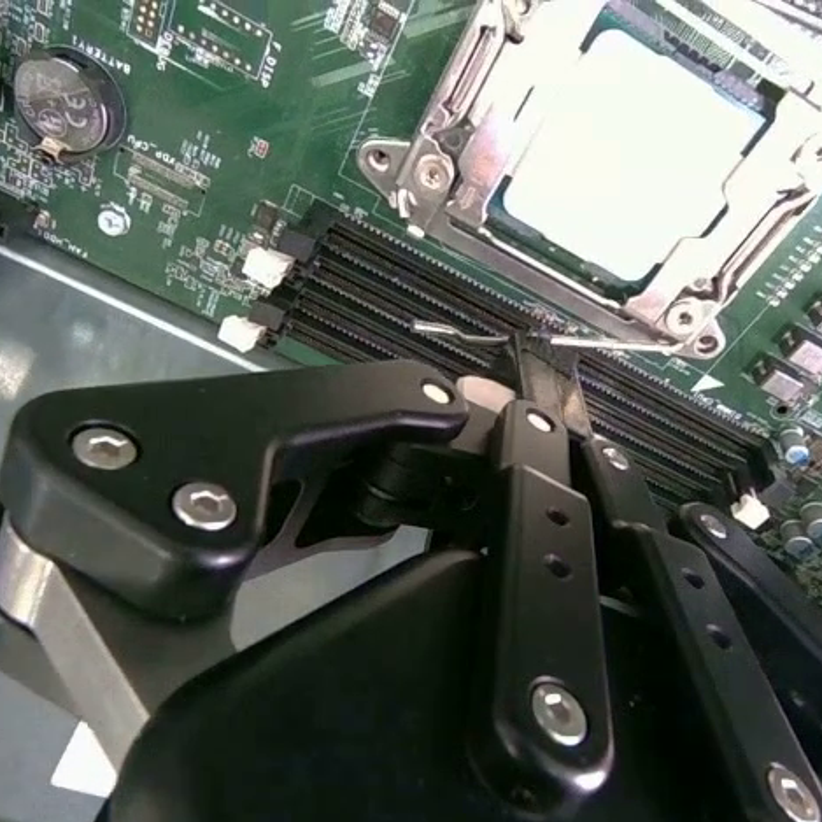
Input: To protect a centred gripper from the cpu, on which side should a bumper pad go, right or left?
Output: right
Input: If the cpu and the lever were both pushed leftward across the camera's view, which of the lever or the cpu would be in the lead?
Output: the lever
